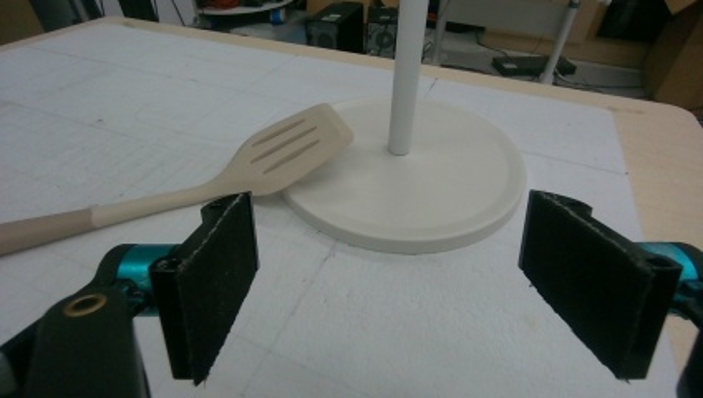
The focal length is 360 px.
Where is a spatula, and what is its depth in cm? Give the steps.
Pixel: (295, 145)
Endpoints: (46, 243), (348, 129)
Size in pixels = √((348 − 46)² + (243 − 129)²) = 323 px
Physical size ≈ 22.2 cm
Depth = focal length × physical size / size in pixels = 360 × 22.2 / 323 = 24.7 cm
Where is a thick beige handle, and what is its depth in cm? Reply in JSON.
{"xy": [30, 232], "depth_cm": 23.3}
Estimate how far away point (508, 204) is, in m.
0.26
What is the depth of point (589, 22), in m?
2.08
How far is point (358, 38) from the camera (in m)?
1.92
